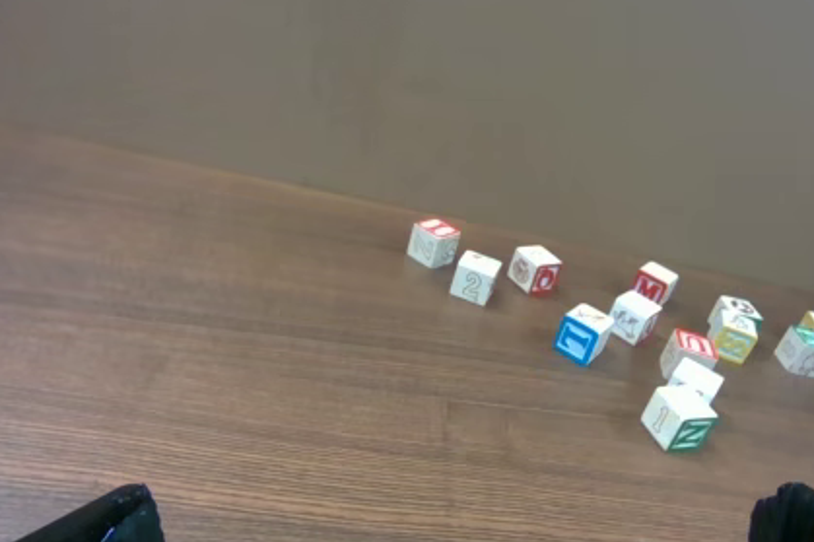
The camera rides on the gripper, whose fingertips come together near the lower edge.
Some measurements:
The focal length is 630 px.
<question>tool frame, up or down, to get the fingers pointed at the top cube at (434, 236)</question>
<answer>down</answer>
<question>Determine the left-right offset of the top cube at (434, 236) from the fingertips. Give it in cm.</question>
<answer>left 2.9 cm</answer>
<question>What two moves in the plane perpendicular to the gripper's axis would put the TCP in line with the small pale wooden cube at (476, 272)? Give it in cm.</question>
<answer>right 0.6 cm, then down 12.9 cm</answer>
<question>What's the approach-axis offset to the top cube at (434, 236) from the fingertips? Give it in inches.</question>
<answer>16.5 in</answer>
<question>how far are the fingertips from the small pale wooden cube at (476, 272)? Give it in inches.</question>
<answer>15.7 in</answer>
